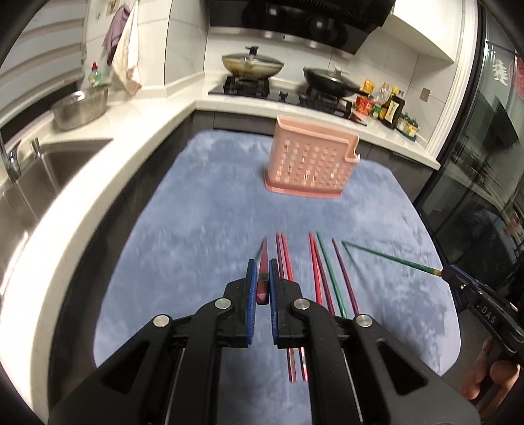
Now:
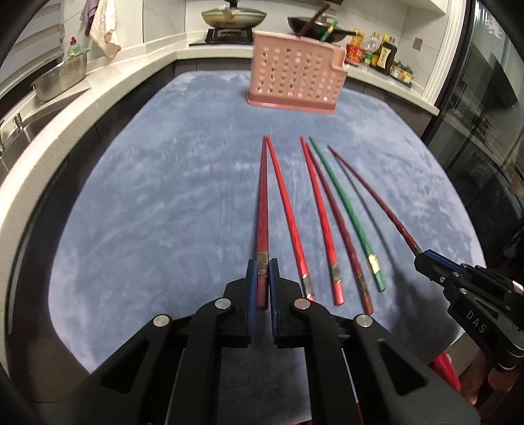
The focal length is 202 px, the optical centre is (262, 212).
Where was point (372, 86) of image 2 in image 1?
[378, 146]
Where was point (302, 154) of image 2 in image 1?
[309, 252]
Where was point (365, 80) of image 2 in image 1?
[372, 141]
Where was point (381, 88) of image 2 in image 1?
[386, 148]
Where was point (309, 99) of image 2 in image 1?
[321, 187]
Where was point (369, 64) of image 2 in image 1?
[377, 117]
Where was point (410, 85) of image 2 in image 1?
[414, 138]
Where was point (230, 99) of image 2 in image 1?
[250, 181]
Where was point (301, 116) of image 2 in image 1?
[311, 205]
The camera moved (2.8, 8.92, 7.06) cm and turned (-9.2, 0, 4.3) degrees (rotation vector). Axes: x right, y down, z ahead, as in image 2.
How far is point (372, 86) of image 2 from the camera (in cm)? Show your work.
In image 1: (378, 146)
Lens distortion: too large to triangulate
Depth: about 67.0 cm
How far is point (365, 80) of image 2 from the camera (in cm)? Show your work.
In image 1: (372, 141)
Lens distortion: too large to triangulate
Depth: about 64.3 cm
